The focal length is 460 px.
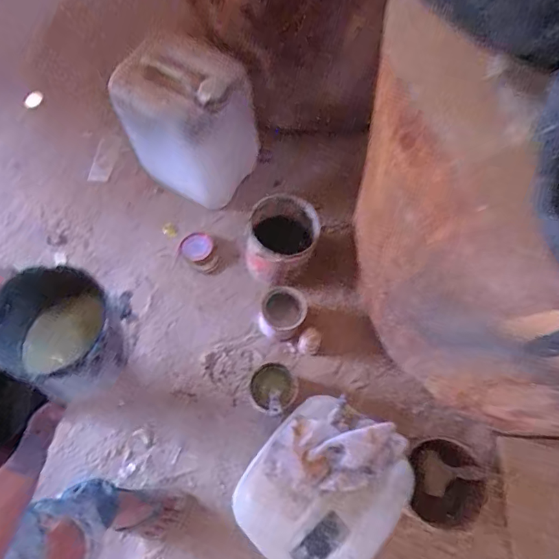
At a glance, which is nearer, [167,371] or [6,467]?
[6,467]

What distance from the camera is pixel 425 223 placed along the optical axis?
2.239ft

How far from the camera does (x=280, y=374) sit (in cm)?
107.8

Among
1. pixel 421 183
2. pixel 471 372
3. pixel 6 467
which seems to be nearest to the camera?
pixel 6 467

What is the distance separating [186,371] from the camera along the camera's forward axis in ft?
3.85

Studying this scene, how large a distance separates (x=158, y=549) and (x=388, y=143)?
0.97 metres

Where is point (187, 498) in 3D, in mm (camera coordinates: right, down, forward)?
(-216, 511, 1065)

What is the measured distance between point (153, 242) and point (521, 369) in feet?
3.16

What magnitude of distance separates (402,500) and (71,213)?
1.10 metres

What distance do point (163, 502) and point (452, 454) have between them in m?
0.65

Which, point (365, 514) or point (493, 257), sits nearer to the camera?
point (493, 257)

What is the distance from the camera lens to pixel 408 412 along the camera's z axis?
1117mm

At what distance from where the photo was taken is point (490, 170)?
518 mm

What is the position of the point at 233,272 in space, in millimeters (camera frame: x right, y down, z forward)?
(-124, -17, 1221)

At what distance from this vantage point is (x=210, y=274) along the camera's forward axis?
1228 mm

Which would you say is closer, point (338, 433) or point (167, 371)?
point (338, 433)

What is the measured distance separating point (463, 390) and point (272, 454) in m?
0.47

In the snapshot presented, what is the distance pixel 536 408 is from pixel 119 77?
108.9 cm

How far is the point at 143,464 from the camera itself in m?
1.09

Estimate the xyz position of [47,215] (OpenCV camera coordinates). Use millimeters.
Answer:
(-655, -181, 1285)

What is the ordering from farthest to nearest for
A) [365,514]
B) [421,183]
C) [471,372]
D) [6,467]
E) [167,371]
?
[167,371] > [471,372] > [365,514] > [421,183] > [6,467]

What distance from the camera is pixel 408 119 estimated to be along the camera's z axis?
598 millimetres

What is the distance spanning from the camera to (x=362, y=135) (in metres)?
1.18
